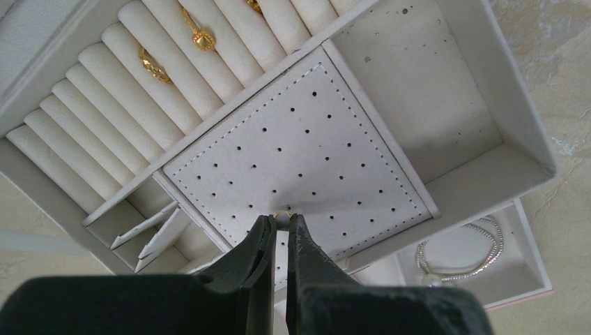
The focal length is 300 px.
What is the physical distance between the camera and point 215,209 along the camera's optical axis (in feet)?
0.528

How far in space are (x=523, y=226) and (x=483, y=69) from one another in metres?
0.120

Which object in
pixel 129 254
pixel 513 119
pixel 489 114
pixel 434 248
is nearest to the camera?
pixel 513 119

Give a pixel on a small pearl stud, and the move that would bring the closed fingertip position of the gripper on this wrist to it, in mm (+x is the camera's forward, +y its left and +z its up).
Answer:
(281, 220), offset (-14, 1, 3)

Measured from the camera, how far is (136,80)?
0.145m

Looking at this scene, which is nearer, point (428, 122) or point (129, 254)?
point (428, 122)

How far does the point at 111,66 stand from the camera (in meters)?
0.142

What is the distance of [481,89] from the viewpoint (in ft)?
0.481

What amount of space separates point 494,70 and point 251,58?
10.3cm

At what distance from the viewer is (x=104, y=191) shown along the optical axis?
170mm

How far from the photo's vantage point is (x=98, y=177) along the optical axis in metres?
0.168

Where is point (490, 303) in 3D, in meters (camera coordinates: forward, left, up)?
(0.224, -0.144, -0.100)

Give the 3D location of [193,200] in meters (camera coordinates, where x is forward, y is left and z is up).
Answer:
(0.160, 0.057, -0.016)

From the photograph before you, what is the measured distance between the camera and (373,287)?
32mm

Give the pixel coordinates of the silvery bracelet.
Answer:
(464, 255)

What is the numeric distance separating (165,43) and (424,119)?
0.439ft

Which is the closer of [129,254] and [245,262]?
[245,262]

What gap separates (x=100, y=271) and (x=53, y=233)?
0.056 m

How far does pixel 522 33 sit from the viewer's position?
0.175m
